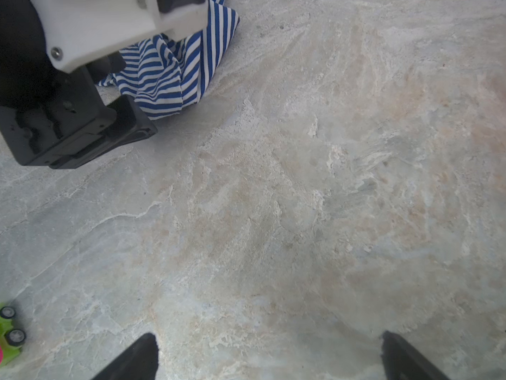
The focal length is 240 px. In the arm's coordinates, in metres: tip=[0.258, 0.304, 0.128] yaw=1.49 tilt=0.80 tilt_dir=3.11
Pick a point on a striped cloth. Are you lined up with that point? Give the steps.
Striped cloth: at (165, 77)
Where the gripper would land if it went straight down: (278, 319)
Error right in the image ≈ -0.114 m
Error up in the image ≈ 0.223 m
Image right, in the arm's axes = (cos(yaw), sin(yaw)) = (cos(1.49), sin(1.49)) = (0.081, 0.997)
Image up, in the arm's axes = (-sin(yaw), cos(yaw)) = (-0.997, 0.081)
Move = error right × image right + error up × image up = -0.114 × (0.081, 0.997) + 0.223 × (-0.997, 0.081) = (-0.232, -0.096) m
New position = tip + move = (0.258, 0.304) + (-0.232, -0.096) = (0.026, 0.208) m
Length of the move = √((-0.232)² + (-0.096)²) = 0.251 m
Lined up (within 0.02 m)? 0.251 ≥ 0.02, so no
